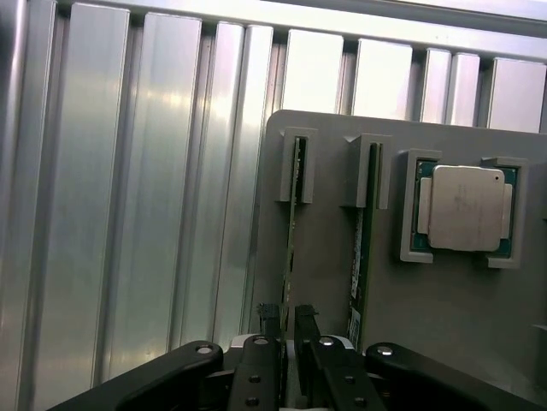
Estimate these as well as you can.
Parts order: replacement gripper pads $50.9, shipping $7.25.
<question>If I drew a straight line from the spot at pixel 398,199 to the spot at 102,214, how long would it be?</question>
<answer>Measured point to point, the spot at pixel 398,199 and the spot at 102,214 are 16.1cm apart.</answer>
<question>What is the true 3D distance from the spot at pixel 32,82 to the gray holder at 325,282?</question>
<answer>distance from the spot at pixel 32,82 to the gray holder at 325,282 is roughly 19.3cm</answer>
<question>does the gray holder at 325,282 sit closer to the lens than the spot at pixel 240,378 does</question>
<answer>nope</answer>
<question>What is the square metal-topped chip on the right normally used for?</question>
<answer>It's a computer processor, used to run a computer's instructions.</answer>
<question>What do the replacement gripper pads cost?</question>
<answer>The replacement gripper pads cost $50.9.</answer>
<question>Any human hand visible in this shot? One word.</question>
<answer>No</answer>
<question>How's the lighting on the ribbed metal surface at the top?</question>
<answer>Bright, with strong glare.</answer>
